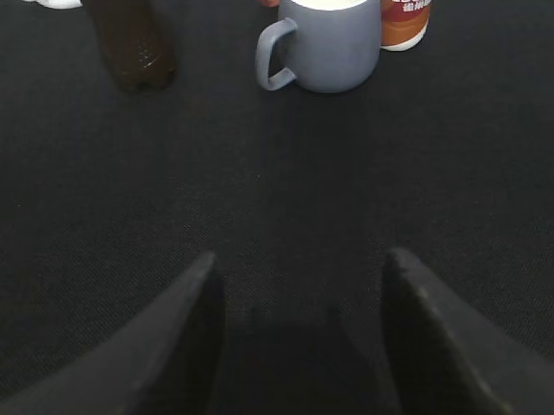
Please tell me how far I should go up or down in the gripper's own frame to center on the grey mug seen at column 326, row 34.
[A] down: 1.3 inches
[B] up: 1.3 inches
B
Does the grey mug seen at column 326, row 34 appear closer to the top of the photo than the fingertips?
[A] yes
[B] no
A
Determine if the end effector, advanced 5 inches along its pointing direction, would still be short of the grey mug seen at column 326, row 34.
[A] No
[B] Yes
B
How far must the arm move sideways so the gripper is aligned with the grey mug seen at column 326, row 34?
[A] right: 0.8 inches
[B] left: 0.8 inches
A
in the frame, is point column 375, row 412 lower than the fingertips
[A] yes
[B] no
A
